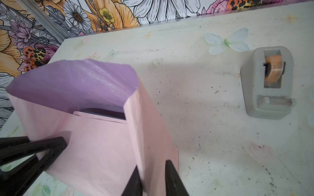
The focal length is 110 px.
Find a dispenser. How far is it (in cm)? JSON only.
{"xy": [266, 83], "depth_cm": 19.1}
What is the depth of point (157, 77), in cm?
31.1
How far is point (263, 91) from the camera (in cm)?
19.1
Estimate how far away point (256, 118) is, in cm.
20.4
